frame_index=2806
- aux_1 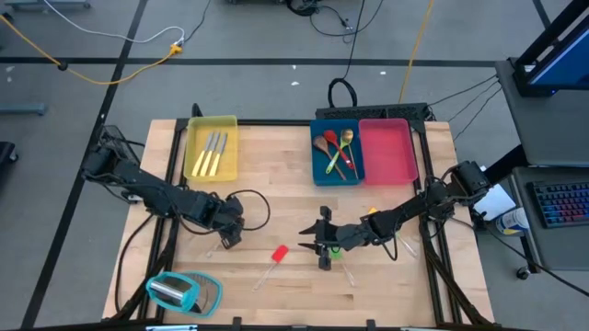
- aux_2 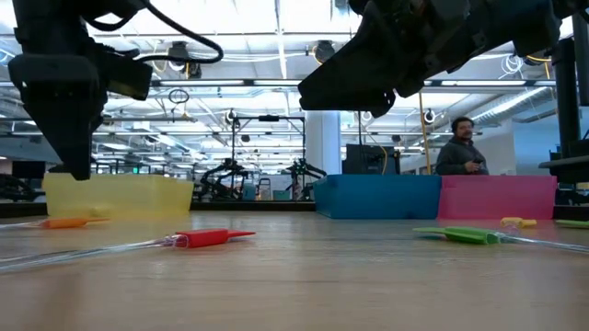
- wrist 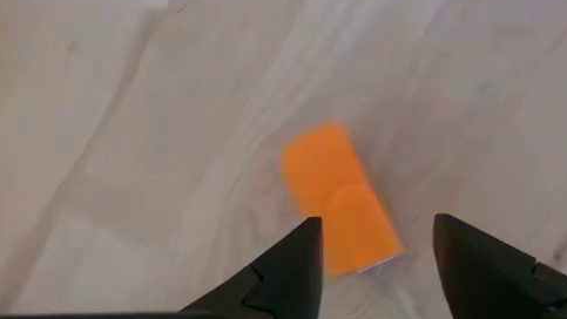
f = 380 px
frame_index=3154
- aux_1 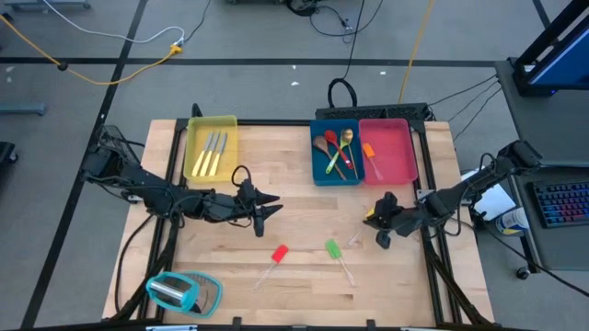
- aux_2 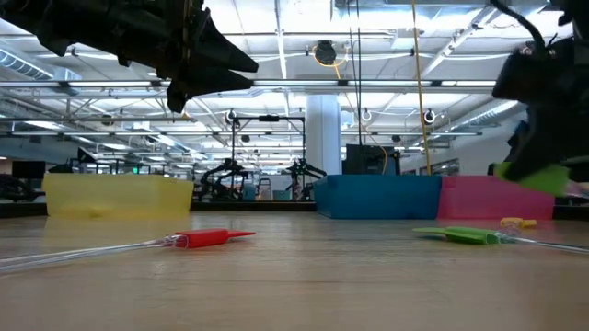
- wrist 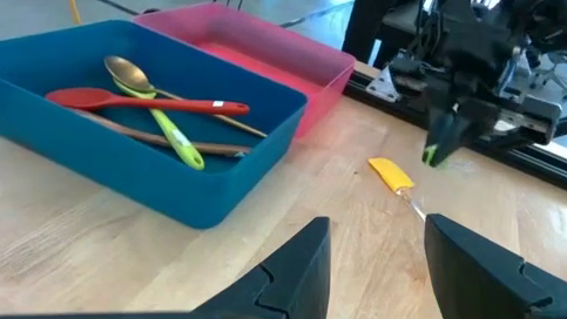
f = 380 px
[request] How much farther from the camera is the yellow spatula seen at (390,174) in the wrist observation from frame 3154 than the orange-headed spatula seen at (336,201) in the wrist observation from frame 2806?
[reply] 0.300 m
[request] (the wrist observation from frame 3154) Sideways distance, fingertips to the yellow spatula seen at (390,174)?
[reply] Right by 0.048 m
